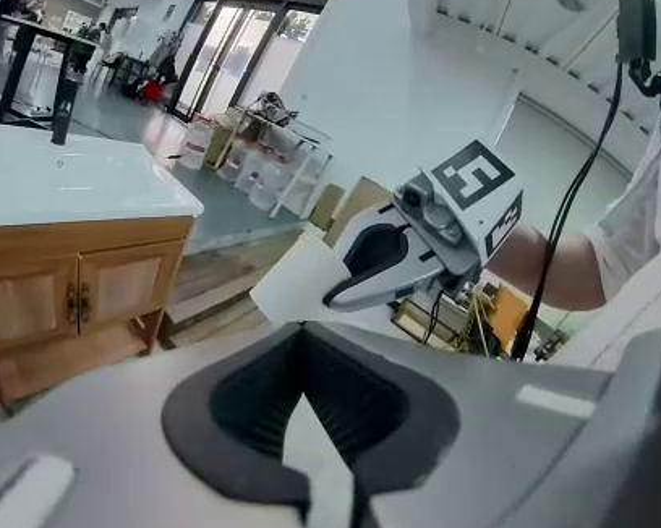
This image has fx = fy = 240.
(1) camera to the cup located at <295, 279> distance pls
A) 0.06 meters
B) 0.21 meters
C) 0.11 meters
Solution: B)
(2) distance from camera to point <473, 99>?
A) 1.77 meters
B) 3.16 meters
C) 0.99 meters
D) 5.65 meters
Solution: A)
(3) Which is nearer to the camera, would you say: point <219, 203> or point <357, 230>?
A) point <357, 230>
B) point <219, 203>
Solution: A)
(4) Let me know how far beyond point <426, 106> point <247, 99> sits along the viewing direction.
A) 0.27 meters
B) 0.86 meters
C) 0.48 meters
D) 0.15 meters
Solution: B)
